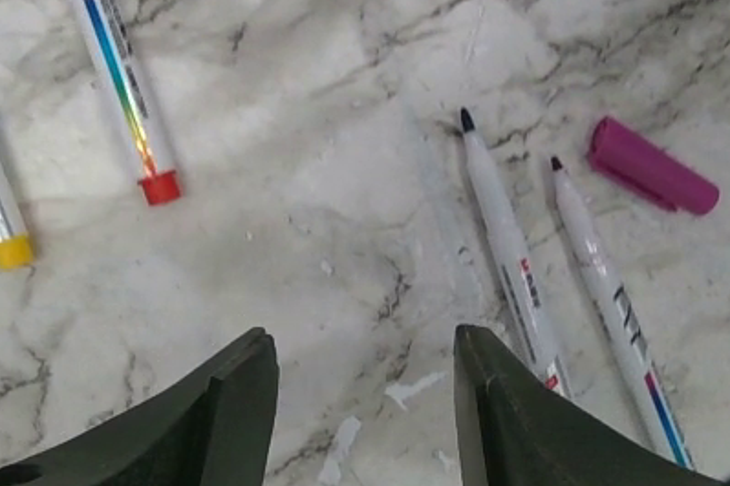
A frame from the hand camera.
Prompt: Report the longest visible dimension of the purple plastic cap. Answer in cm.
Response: 4.2 cm

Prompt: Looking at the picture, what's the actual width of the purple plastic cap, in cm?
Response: 1.4 cm

